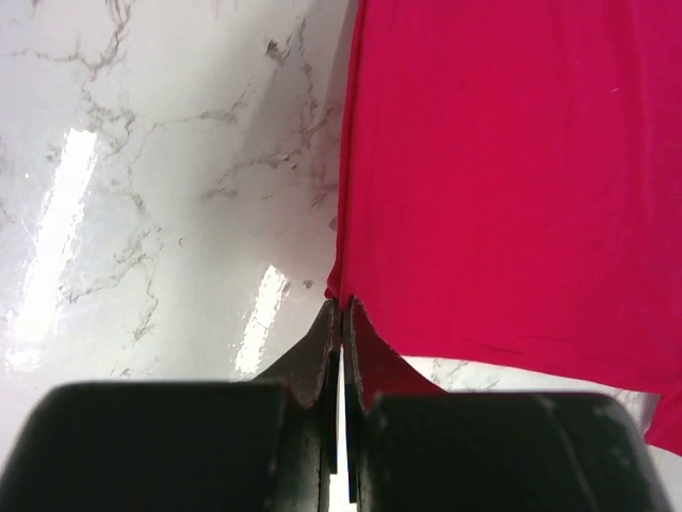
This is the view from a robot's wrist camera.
line length pixel 273,127 to pixel 289,104 (m) = 0.013
pixel 273,127 distance from viewpoint (m) = 0.193
distance from camera to pixel 245,225 (m) = 0.198
depth reading for pixel 283,193 (m) = 0.202
camera range to pixel 87,22 (m) = 0.156
3D distance between pixel 214,362 and pixel 245,225 (m) = 0.071
